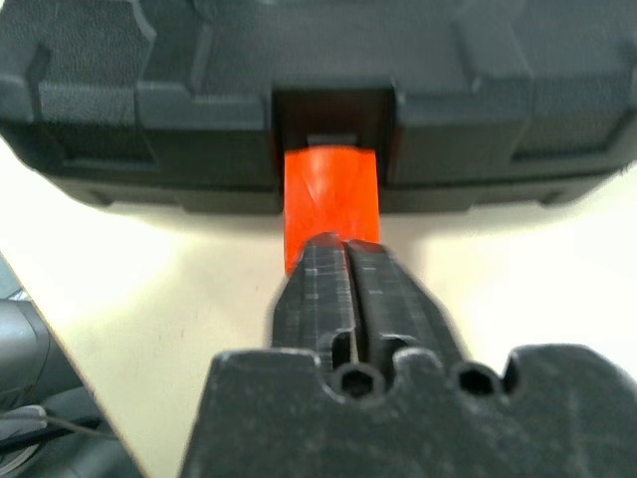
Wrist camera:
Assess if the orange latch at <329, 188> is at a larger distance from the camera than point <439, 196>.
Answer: no
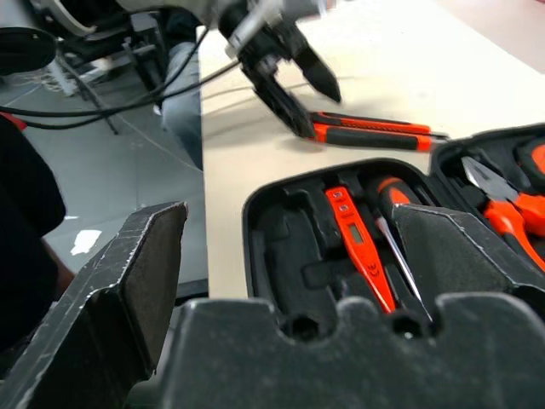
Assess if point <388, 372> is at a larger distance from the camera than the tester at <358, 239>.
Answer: no
